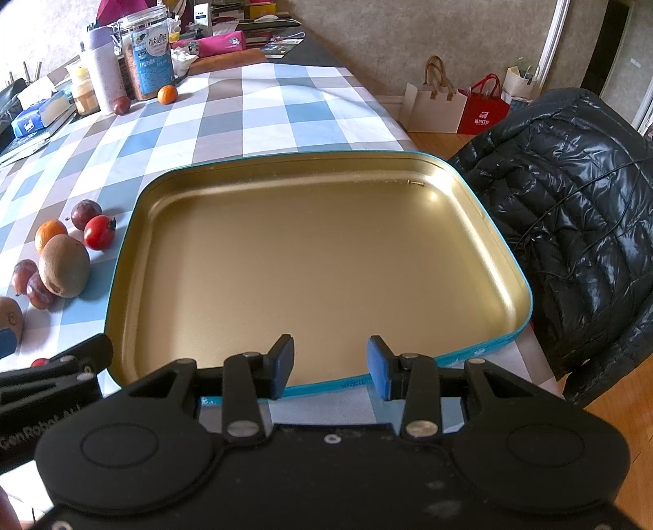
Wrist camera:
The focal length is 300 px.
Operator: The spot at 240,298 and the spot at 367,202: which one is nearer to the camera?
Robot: the spot at 240,298
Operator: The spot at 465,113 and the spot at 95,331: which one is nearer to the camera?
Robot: the spot at 95,331
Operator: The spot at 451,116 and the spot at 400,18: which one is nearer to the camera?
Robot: the spot at 400,18
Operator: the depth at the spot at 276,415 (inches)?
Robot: roughly 6.9in
